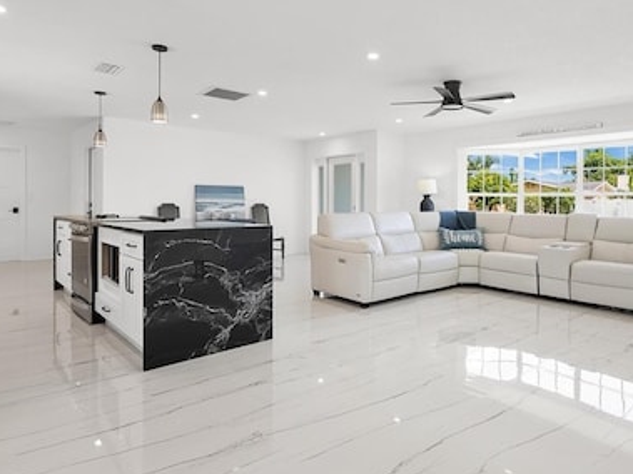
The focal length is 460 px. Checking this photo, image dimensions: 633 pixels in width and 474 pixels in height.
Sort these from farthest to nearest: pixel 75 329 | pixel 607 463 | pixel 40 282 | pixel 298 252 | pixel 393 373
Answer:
pixel 298 252 > pixel 40 282 > pixel 75 329 > pixel 393 373 > pixel 607 463

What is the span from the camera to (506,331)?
3849 mm

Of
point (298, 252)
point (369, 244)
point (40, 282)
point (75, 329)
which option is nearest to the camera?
point (75, 329)

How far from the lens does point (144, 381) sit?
2985 millimetres

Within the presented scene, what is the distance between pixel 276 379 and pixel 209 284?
0.89 meters

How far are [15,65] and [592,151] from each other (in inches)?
282

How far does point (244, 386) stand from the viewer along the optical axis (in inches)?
113

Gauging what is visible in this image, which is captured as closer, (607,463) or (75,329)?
(607,463)

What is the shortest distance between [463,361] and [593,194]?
15.1ft

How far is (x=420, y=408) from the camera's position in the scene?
2.50m

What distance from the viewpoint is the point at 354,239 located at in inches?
208

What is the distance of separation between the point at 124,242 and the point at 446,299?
338cm

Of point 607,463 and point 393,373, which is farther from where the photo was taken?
point 393,373

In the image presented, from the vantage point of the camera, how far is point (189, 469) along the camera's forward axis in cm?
201

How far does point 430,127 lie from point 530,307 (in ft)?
13.2

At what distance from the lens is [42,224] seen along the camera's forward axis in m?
9.00

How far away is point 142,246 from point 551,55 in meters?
3.69

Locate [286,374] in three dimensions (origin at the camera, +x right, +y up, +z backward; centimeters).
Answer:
(-18, -87, -303)

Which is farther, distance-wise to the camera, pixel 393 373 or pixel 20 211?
pixel 20 211

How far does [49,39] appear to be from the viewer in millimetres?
3898

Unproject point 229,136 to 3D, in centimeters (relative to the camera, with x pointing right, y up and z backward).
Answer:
(-163, 196, -895)

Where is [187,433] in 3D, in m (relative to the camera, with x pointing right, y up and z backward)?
(-0.60, -0.92, -2.32)

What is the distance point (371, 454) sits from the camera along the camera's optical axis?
6.77ft
